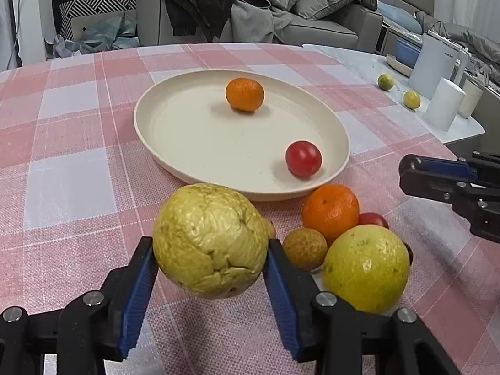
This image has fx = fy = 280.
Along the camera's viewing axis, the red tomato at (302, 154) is 8.2 in out.
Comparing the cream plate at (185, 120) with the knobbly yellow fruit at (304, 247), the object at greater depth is the cream plate.
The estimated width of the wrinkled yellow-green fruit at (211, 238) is 1.7 in.
